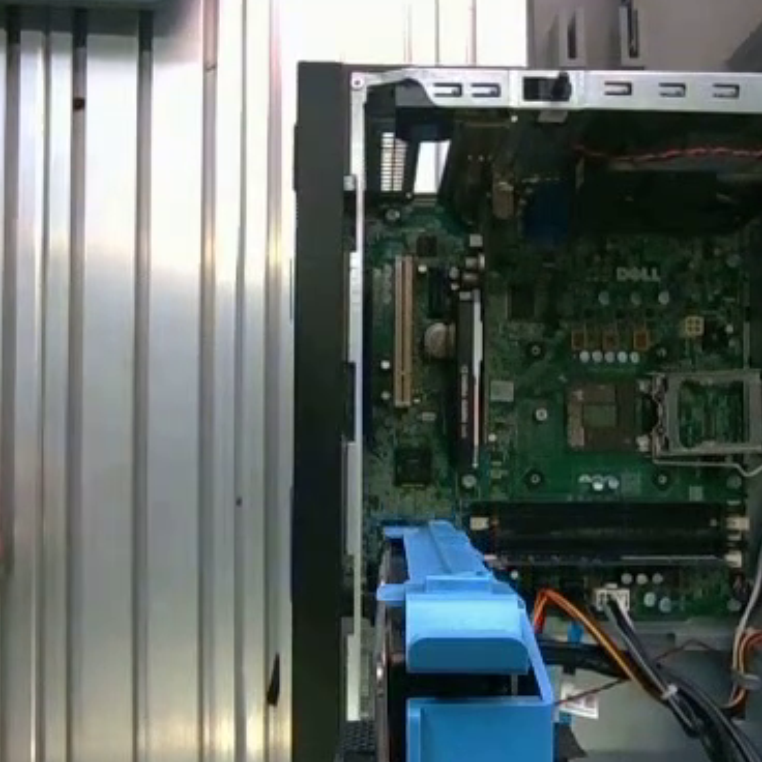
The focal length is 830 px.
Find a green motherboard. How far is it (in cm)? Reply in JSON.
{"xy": [589, 382], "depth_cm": 48.0}
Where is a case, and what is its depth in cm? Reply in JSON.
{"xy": [324, 353], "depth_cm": 32.1}
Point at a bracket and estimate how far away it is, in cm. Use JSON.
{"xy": [464, 734], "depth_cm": 11.4}
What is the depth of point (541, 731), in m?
0.115
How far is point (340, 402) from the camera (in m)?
0.321
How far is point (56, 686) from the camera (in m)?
0.488
